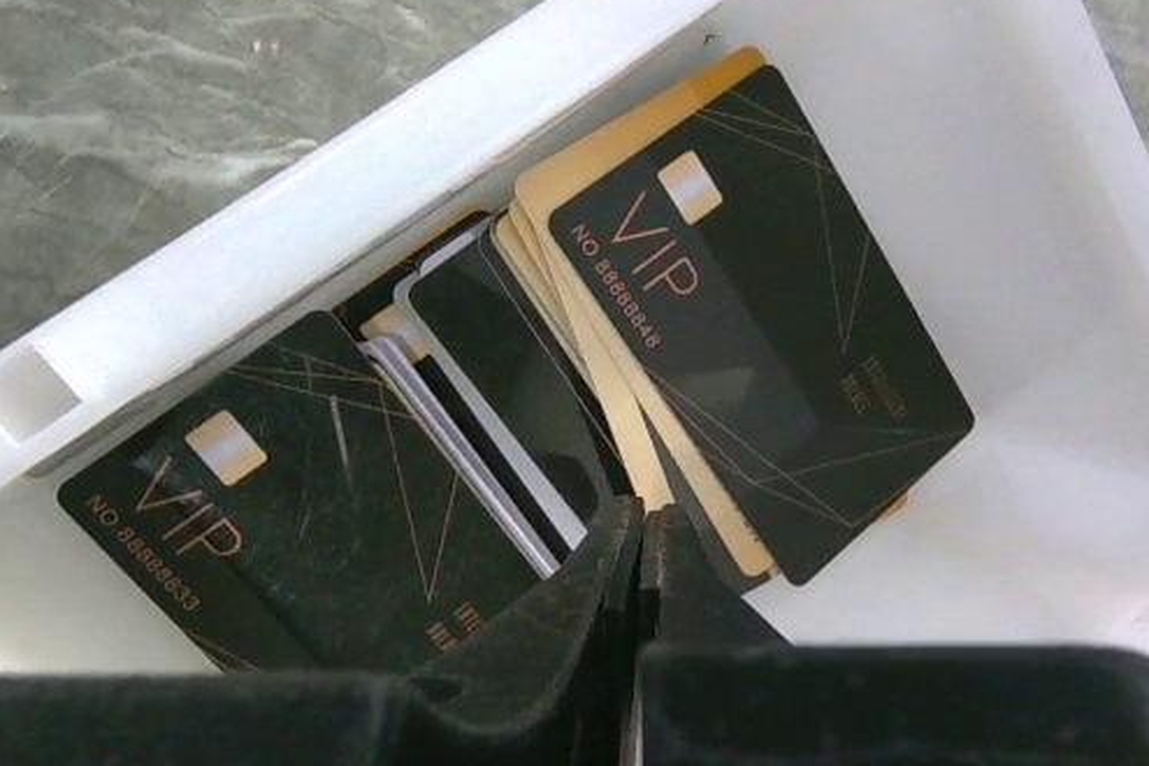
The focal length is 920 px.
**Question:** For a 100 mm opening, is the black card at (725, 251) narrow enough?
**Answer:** Yes

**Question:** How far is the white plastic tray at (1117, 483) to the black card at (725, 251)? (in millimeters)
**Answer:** 77

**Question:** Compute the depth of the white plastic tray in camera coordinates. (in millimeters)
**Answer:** 151

